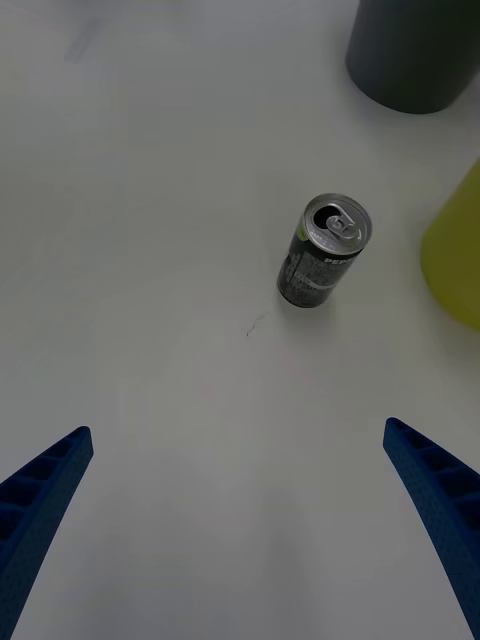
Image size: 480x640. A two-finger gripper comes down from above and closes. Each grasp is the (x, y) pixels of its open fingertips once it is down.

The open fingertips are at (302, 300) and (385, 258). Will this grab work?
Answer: No

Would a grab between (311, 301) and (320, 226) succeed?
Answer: No

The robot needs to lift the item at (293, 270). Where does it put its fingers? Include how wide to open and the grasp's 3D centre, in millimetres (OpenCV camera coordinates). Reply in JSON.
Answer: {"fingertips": [[284, 220], [364, 269]], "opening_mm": 73, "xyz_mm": [69, -62, 308]}

